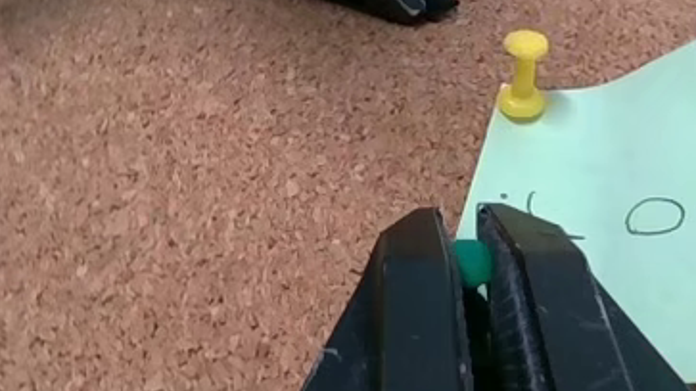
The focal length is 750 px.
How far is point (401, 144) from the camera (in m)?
0.12
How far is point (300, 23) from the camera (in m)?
0.15
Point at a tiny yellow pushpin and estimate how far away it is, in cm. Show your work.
Pixel: (520, 100)
Endpoints: (519, 120), (525, 32)
Apparent size = √((525 − 519)² + (120 − 32)²) = 88 px
Physical size ≈ 1.5 cm
Depth = focal length × physical size ÷ apparent size = 750 × 1.5 ÷ 88 = 12.8 cm
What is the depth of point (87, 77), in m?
0.15
